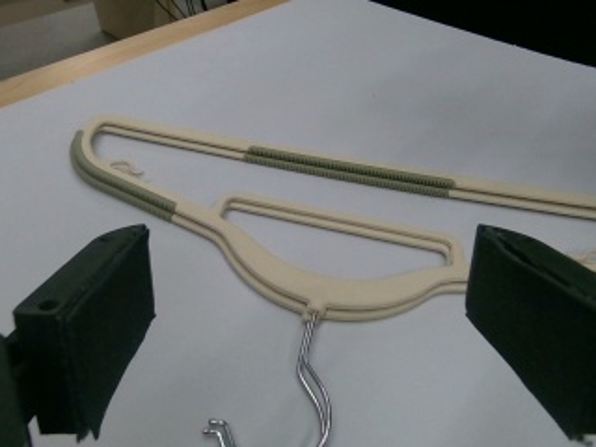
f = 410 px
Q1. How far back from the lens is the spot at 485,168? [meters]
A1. 0.316

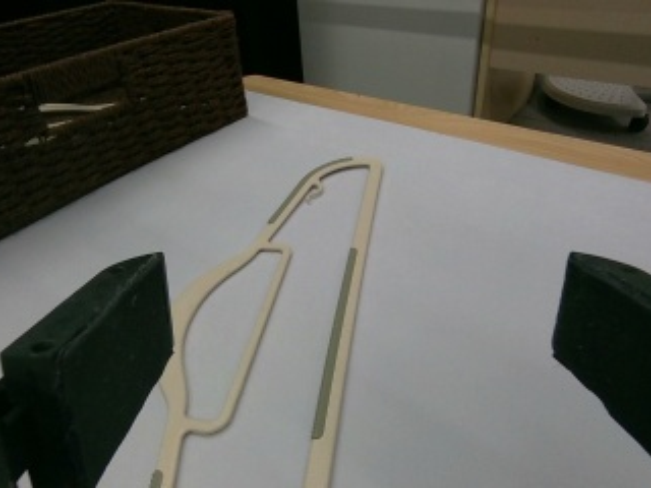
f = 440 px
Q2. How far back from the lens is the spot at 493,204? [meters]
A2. 0.362

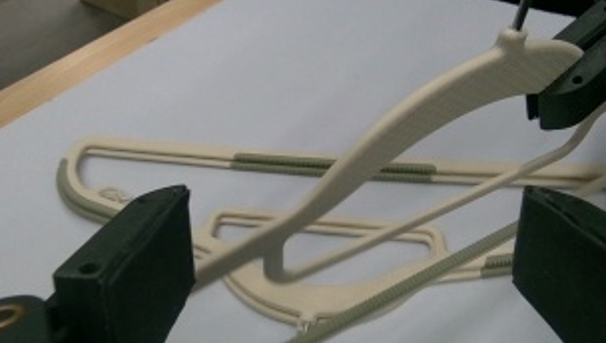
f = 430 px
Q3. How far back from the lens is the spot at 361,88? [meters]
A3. 0.392

